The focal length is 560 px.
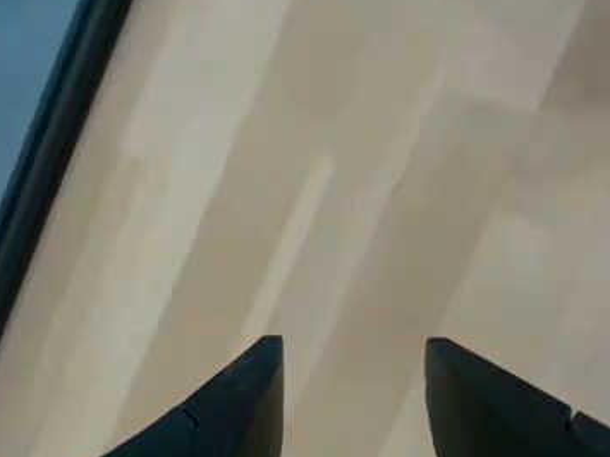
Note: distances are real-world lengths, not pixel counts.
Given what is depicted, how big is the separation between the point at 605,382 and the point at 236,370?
22.7 cm

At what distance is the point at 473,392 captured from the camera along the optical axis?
8.0cm

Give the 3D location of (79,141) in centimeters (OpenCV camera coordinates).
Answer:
(-13.8, -5.3, 33.9)

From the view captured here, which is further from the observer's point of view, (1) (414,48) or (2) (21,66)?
(2) (21,66)

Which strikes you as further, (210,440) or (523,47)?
(523,47)

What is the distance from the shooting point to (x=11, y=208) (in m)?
0.327

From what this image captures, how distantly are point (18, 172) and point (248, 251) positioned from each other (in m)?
0.148

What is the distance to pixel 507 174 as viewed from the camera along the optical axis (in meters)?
0.274

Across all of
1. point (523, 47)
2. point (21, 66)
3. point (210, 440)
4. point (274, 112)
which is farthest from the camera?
point (21, 66)

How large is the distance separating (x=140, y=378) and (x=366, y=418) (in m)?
0.132

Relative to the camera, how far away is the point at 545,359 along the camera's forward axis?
260mm

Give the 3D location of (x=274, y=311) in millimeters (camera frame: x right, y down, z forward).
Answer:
(-17, 45, 296)

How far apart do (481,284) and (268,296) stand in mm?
109

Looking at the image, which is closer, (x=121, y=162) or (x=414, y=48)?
(x=414, y=48)

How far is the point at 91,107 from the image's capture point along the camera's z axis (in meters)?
0.339

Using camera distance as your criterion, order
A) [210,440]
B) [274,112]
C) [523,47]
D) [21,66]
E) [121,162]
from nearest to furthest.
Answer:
1. [210,440]
2. [523,47]
3. [274,112]
4. [121,162]
5. [21,66]

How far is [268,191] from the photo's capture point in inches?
11.97

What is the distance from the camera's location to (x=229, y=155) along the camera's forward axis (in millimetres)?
312

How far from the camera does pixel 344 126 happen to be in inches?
11.70

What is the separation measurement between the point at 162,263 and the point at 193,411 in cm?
25.4

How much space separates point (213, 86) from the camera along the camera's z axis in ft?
1.047

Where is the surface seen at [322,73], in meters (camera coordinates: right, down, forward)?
(0.009, -0.083, 0.303)

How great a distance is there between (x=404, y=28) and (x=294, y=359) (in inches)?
7.13
